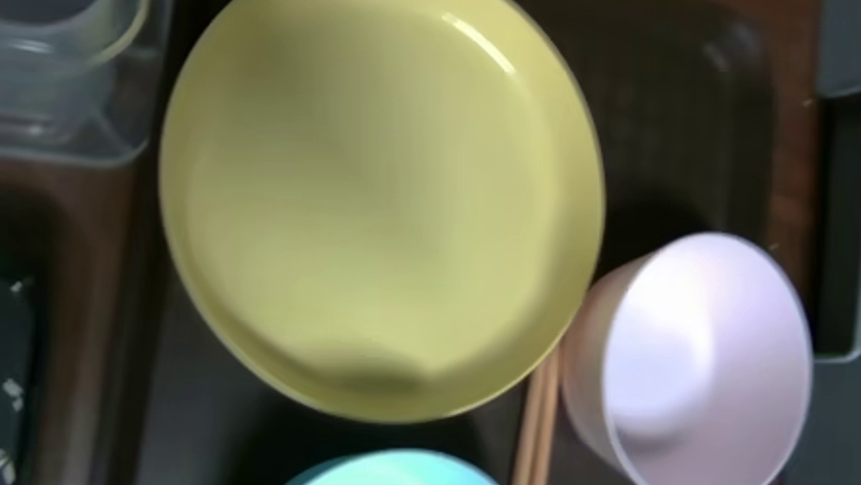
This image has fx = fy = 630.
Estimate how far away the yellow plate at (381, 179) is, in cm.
26.0
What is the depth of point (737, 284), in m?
0.291
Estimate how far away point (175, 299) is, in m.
0.236
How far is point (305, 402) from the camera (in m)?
0.229
